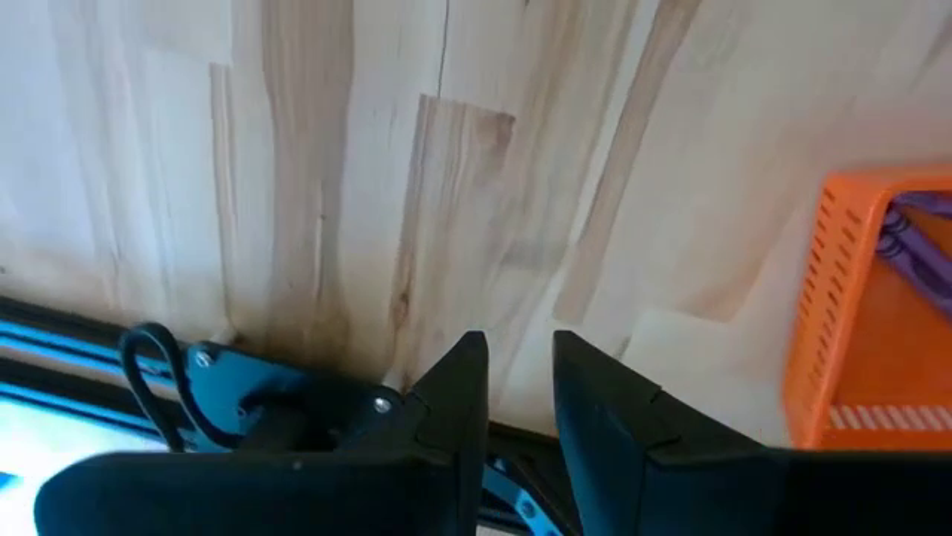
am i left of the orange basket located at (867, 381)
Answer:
Yes
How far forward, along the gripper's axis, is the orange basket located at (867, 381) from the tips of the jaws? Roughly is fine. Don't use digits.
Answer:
Twelve centimetres
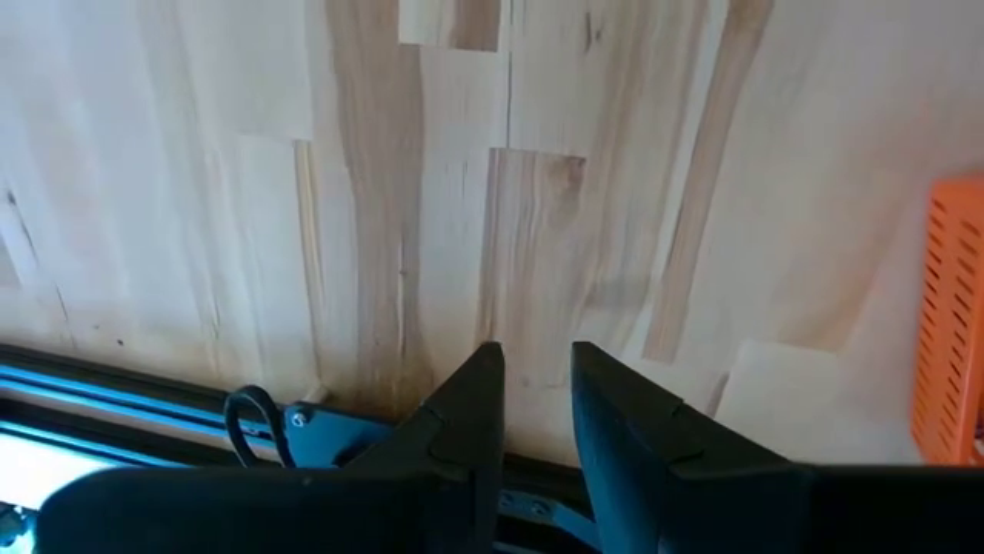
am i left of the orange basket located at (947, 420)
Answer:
Yes
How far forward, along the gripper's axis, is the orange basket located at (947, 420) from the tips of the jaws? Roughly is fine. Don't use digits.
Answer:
Seven centimetres
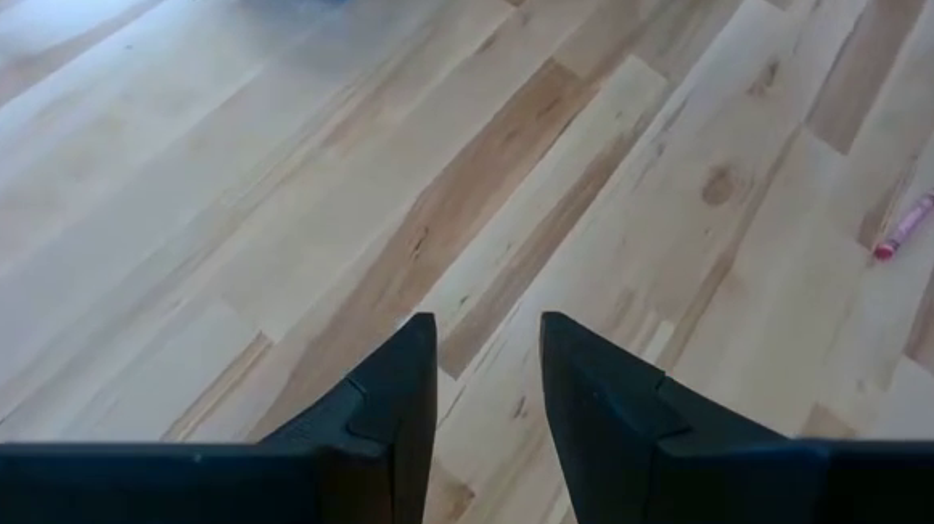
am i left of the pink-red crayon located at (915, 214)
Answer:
Yes
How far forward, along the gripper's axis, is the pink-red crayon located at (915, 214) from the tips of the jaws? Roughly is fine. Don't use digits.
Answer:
Twenty-seven centimetres
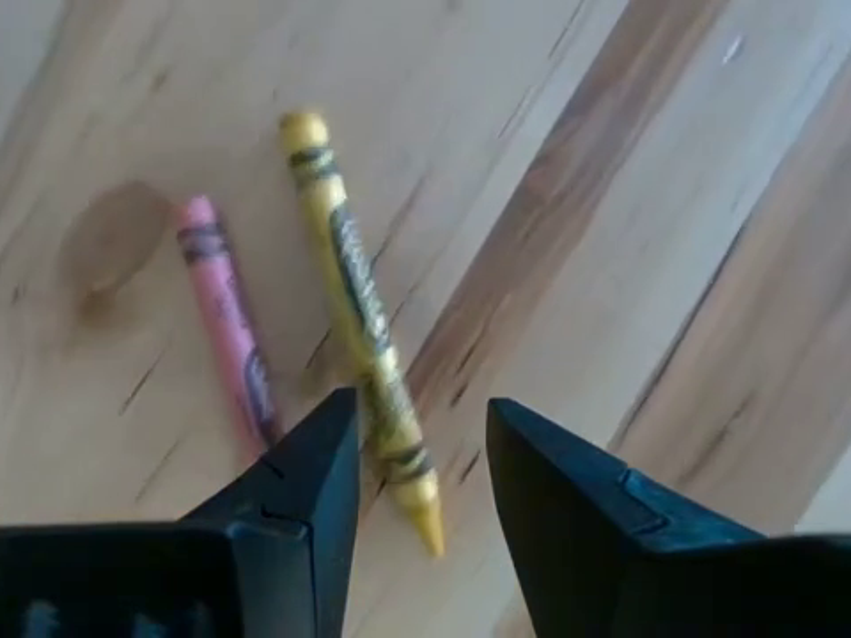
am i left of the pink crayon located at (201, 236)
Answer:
No
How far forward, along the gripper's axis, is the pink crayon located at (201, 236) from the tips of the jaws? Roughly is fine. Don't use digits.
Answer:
Two centimetres
